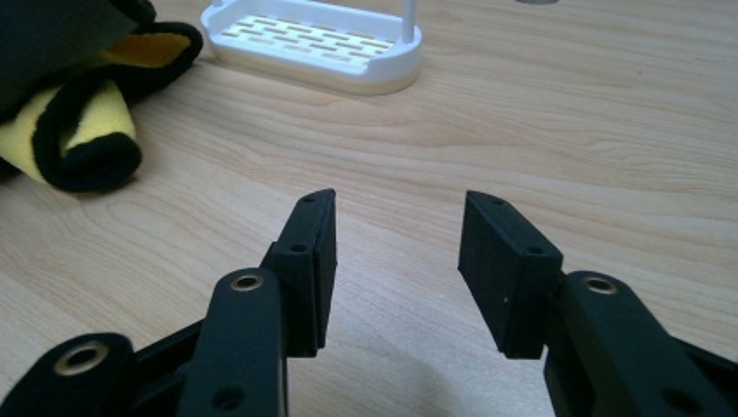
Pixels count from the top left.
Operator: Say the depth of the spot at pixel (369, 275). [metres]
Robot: ~0.150 m
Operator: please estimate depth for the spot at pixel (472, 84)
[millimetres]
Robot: ~249 mm
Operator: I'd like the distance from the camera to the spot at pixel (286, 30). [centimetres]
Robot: ~28.4 cm
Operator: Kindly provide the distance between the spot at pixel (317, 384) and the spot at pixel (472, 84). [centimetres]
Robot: ~20.7 cm
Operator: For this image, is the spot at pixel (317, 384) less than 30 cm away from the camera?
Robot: yes
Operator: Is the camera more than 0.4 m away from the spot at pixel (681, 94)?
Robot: no
